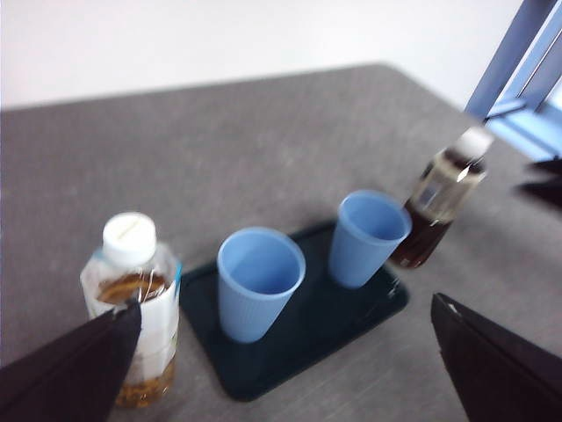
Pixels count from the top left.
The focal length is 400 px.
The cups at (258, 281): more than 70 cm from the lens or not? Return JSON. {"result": false}
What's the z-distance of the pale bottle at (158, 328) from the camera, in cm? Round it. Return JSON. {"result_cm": 28}
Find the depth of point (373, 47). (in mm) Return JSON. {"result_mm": 1088}
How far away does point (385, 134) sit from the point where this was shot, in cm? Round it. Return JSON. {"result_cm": 84}
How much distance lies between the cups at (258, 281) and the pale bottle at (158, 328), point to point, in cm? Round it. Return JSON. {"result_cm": 18}
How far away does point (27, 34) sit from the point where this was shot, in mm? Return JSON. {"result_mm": 568}
